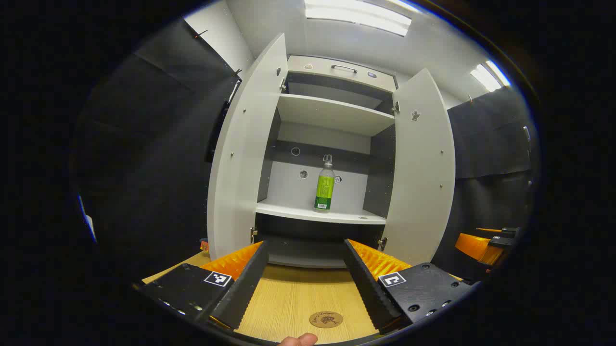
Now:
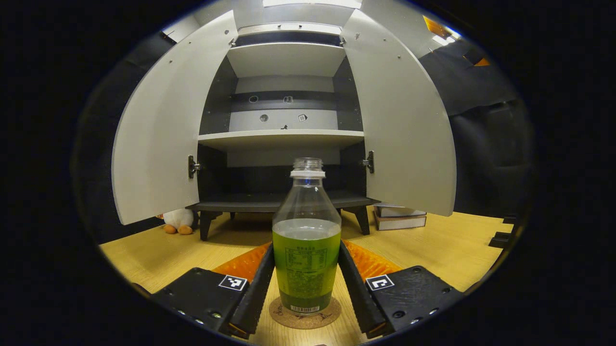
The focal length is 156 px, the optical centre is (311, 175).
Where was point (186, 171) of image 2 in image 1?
[248, 242]
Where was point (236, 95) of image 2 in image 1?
[279, 142]
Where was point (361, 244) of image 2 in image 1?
hidden
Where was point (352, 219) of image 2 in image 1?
hidden
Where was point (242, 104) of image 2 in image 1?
[284, 154]
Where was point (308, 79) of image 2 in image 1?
[349, 136]
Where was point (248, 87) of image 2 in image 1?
[291, 134]
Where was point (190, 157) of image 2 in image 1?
[252, 229]
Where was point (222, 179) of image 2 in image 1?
[261, 226]
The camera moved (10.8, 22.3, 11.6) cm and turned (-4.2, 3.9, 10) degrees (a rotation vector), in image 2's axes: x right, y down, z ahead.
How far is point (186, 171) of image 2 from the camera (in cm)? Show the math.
Same point in image 1: (248, 242)
Lens distortion: too large to triangulate
Depth ≈ 25.9 cm
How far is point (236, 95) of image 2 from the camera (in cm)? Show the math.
Same point in image 1: (279, 142)
Lens distortion: too large to triangulate
Depth ≈ 56.3 cm
